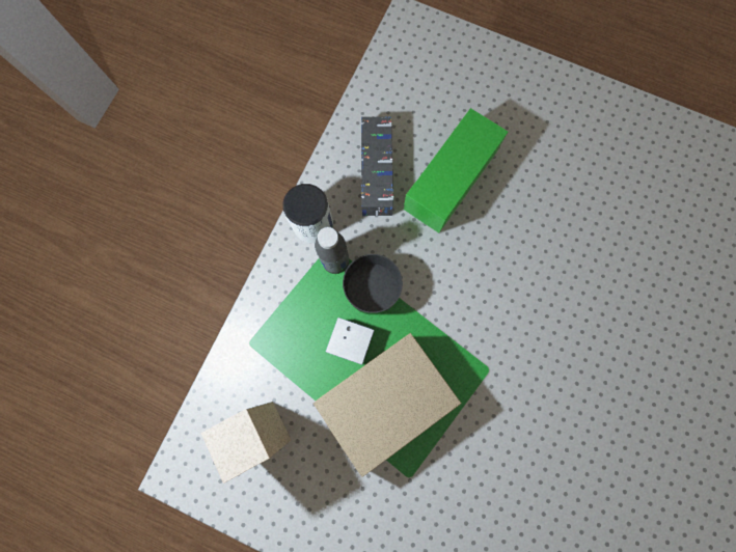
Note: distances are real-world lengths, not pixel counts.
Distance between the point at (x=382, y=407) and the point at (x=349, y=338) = 12.7 cm
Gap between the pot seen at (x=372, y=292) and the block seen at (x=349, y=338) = 2.2 cm
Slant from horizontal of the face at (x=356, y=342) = 0 deg
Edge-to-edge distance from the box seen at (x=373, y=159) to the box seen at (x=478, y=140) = 2.1 cm
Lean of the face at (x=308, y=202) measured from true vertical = 90 deg
